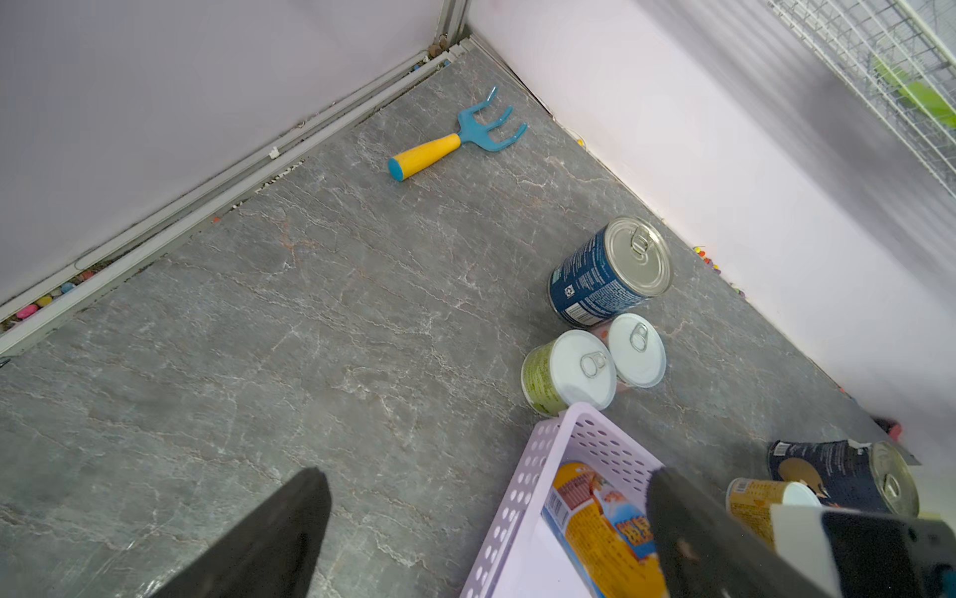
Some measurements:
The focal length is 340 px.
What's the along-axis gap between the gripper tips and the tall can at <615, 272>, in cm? 23.0cm
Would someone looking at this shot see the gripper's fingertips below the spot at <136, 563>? no
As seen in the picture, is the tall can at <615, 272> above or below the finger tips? above
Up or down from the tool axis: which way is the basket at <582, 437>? down
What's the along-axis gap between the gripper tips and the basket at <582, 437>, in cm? 16.1cm
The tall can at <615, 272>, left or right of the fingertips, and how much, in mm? right: 127mm
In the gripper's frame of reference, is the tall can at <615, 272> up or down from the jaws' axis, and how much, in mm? down: 39mm
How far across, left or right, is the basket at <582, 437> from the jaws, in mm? right: 94mm
